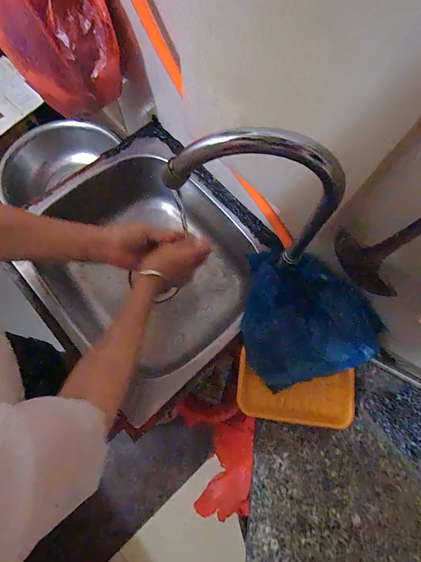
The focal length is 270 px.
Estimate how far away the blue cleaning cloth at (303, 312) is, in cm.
41.1
